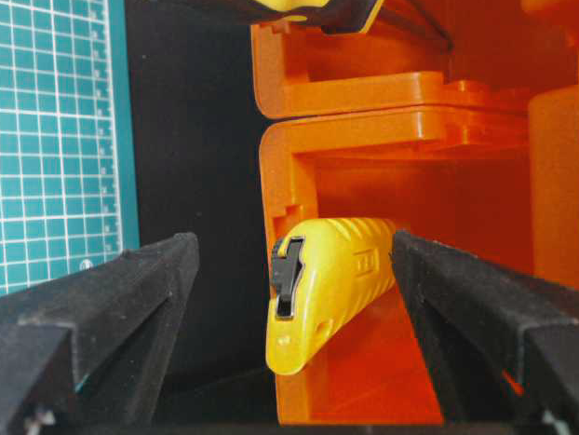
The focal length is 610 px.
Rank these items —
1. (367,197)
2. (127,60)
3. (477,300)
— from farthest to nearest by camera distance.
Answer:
(127,60) > (367,197) > (477,300)

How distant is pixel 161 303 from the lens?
131 mm

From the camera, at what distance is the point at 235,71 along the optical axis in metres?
0.365

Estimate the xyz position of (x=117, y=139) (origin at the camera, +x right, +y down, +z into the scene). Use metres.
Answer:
(-0.087, -0.040, 0.309)

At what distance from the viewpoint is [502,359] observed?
0.303ft

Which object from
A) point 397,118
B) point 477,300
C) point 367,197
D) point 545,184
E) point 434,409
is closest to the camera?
point 477,300

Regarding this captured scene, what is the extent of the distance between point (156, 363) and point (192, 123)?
0.232 meters

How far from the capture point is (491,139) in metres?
0.207

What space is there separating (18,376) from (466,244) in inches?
10.77

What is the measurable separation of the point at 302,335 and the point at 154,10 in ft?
0.777

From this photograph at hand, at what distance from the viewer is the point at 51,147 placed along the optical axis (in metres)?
0.284

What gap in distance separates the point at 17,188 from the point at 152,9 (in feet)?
0.399

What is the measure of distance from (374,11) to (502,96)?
0.055 metres

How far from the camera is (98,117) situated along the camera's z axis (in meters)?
0.301

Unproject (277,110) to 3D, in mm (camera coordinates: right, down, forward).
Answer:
(-4, -33, 187)

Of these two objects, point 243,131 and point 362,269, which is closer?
point 362,269

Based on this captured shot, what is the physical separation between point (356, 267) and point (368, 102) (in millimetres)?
49

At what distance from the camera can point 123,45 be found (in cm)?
31.2

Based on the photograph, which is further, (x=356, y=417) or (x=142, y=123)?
(x=142, y=123)

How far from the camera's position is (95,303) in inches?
3.59

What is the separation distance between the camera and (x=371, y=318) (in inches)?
10.35

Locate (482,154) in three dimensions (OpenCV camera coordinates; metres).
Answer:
(0.081, -0.027, 0.256)
